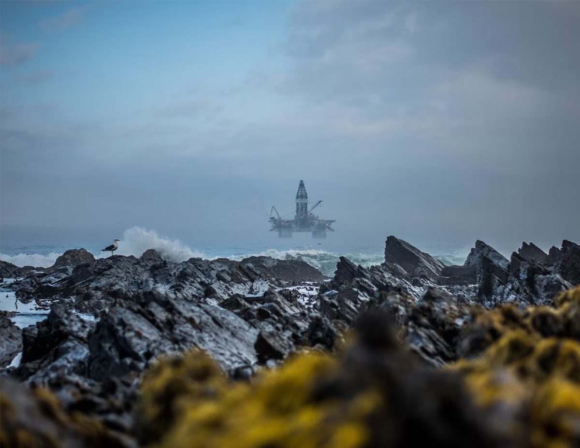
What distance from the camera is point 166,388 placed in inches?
483

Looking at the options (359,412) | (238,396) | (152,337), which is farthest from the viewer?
(152,337)

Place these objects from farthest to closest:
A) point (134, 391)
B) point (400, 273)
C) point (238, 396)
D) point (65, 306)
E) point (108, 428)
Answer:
point (400, 273)
point (65, 306)
point (134, 391)
point (108, 428)
point (238, 396)

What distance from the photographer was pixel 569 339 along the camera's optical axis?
1798cm

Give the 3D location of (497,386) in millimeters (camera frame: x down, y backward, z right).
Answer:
(3359, -9977, 4271)

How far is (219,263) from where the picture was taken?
254 ft

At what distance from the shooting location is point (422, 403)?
298 inches

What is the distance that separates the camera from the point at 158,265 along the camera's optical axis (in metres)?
77.5

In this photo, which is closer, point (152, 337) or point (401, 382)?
point (401, 382)

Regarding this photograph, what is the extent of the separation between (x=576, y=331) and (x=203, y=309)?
23.1m

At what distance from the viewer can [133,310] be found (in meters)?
30.9

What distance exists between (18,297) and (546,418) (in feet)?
240

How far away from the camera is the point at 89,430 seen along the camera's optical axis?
11.8m

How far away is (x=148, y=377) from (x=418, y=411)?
12.6 meters

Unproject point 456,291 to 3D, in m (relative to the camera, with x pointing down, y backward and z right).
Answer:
(10.03, -71.69, 24.74)

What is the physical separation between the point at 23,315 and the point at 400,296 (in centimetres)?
4384

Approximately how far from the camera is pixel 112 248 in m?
78.5

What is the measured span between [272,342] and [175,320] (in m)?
6.90

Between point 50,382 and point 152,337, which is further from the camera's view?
point 152,337

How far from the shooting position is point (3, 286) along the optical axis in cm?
7756

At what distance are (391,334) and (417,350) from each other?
14.5m

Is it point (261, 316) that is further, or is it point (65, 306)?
point (65, 306)

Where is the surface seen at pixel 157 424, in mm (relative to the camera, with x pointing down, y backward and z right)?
(4727, -11430, -3134)
